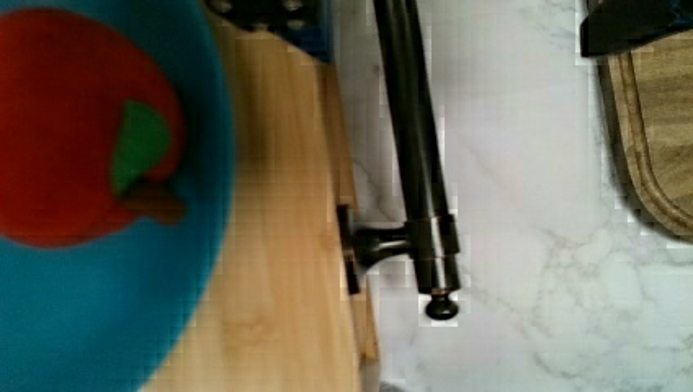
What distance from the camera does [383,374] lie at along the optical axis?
0.328 m

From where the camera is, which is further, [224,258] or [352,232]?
[352,232]

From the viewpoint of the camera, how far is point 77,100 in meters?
0.139

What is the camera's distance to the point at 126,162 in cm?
15.2

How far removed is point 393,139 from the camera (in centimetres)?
33.4

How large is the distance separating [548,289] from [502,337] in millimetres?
42

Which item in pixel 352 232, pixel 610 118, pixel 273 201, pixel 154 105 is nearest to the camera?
pixel 154 105

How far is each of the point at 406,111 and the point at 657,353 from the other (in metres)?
0.227

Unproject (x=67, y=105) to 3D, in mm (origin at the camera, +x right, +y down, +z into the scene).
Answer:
(-78, -23, 138)

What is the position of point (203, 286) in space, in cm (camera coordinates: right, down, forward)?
(-5.5, 3.5, 18.6)

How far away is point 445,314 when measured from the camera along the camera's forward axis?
0.238 metres

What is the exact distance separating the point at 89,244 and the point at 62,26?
0.099 metres

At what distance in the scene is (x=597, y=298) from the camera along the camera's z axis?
0.319 metres

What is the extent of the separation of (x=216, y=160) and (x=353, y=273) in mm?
81

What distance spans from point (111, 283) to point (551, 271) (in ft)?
0.830

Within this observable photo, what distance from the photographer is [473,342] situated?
0.325 metres

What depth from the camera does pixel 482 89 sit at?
33.0cm

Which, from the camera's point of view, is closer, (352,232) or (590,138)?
(352,232)

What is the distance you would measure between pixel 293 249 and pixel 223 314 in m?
0.040

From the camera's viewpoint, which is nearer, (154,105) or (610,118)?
(154,105)

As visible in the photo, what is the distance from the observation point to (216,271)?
0.208 m

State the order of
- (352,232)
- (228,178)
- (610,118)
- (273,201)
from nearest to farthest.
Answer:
(228,178), (273,201), (352,232), (610,118)

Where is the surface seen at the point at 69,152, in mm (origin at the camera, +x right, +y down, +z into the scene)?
(-79, -10, 140)
